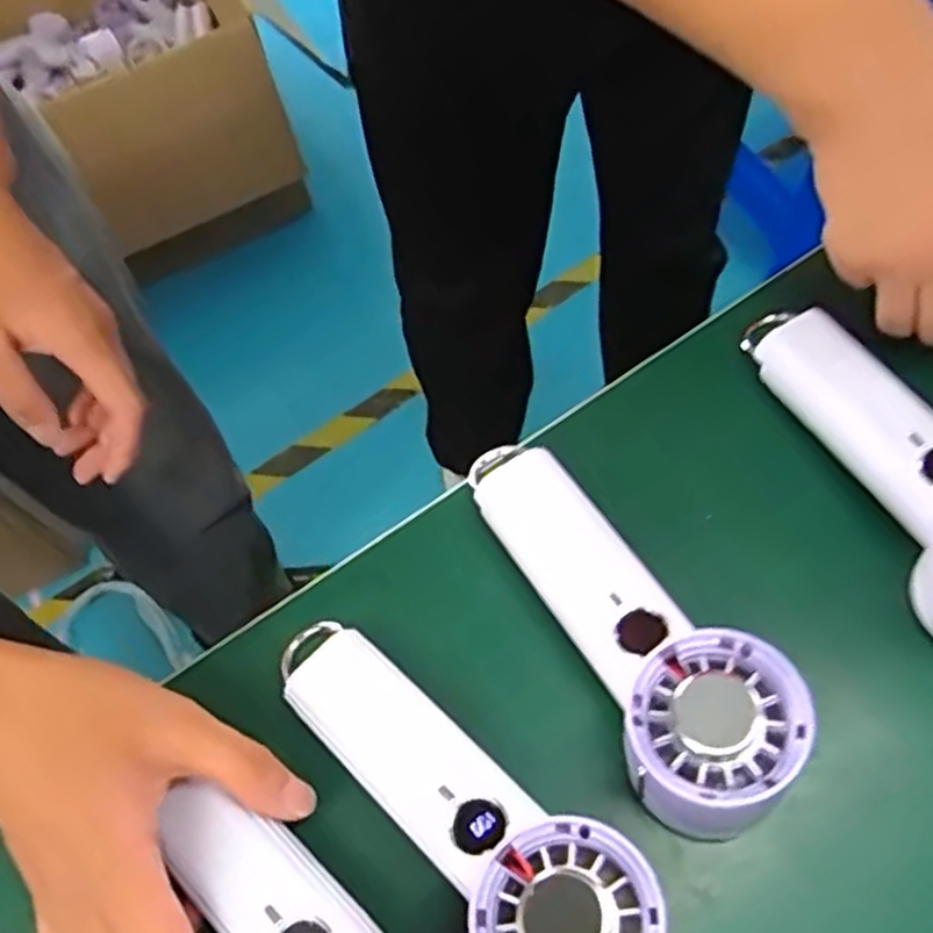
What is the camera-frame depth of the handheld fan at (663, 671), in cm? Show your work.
Edges: (518, 446), (736, 837)
Real size across the view: about 18.6 cm
Apparent size = sqrt((736 - 518)^2 + (837 - 446)^2) = 448 px
Focal length: about 870 px
Distance = focal length * real size / apparent size = 870 * 18.6 / 448 = 36.1 cm
